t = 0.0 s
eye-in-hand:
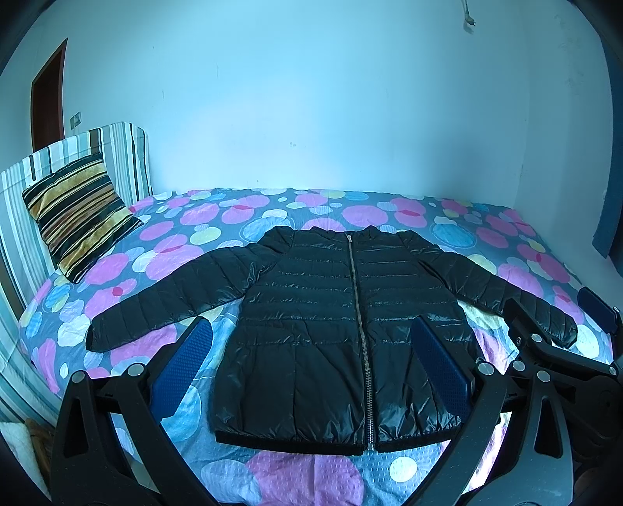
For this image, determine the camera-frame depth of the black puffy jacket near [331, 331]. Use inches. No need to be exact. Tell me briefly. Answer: It's about 14 in away.
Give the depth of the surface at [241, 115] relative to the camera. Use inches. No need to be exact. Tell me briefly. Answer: Roughly 34 in from the viewpoint.
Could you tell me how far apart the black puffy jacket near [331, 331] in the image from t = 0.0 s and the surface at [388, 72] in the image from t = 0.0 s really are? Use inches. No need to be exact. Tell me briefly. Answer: Roughly 37 in.
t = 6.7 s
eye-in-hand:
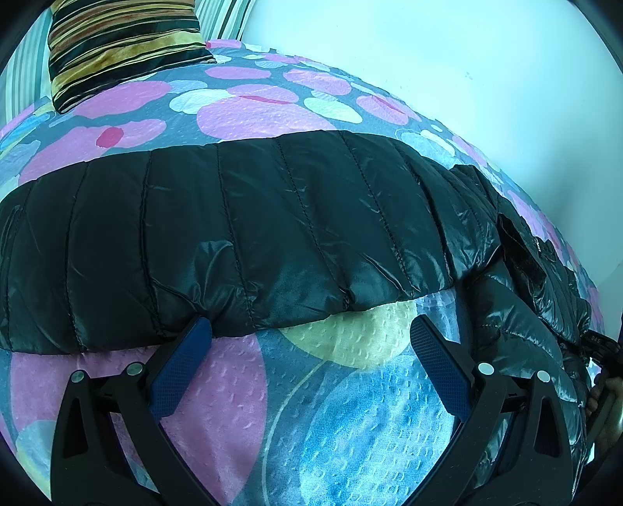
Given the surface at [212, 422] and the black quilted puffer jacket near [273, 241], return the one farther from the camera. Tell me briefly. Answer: The black quilted puffer jacket near [273, 241] is deeper.
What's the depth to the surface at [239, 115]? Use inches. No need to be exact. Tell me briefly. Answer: Roughly 9 in.
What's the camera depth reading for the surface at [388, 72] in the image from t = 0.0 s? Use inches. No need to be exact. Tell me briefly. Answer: Its depth is about 28 in.
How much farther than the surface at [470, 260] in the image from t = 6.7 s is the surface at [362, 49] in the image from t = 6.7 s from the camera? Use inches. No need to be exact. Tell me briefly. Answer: Estimated 14 in.
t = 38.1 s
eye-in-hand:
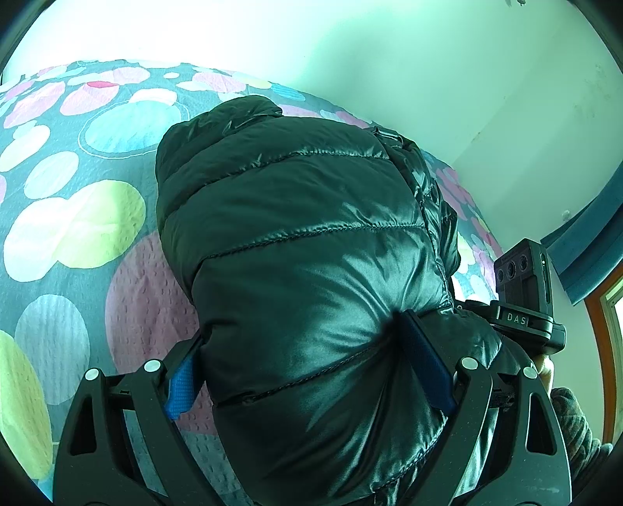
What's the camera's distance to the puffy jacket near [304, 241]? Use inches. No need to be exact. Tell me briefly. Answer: It's about 4 in away.
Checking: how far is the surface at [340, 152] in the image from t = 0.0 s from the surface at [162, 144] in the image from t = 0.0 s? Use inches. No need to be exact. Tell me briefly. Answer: Approximately 34 in.
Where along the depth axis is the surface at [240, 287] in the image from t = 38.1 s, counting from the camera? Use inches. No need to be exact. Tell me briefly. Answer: Maybe 3 in.
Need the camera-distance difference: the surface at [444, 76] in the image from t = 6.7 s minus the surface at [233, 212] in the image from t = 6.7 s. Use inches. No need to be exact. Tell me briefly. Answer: The gap is 14 in.
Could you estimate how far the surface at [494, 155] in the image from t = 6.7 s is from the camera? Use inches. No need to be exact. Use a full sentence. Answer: The camera is 22 in from the surface at [494, 155] in the image from t = 6.7 s.
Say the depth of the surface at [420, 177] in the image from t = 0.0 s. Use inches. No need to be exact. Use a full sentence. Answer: The camera is 36 in from the surface at [420, 177] in the image from t = 0.0 s.
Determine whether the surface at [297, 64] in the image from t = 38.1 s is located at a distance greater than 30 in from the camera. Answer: nope
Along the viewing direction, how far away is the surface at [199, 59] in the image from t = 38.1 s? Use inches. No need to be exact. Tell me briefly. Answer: 16 in, roughly.
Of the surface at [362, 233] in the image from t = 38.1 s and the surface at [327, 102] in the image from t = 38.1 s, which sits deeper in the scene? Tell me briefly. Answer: The surface at [327, 102] in the image from t = 38.1 s.
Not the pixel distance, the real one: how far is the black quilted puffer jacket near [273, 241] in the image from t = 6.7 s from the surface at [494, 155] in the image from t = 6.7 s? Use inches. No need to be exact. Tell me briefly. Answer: Close to 31 in.
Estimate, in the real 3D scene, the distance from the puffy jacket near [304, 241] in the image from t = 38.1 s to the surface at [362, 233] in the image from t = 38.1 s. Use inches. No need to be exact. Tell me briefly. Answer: ~1 in
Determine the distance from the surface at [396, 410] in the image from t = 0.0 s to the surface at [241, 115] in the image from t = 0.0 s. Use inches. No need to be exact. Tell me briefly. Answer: Just about 42 in.
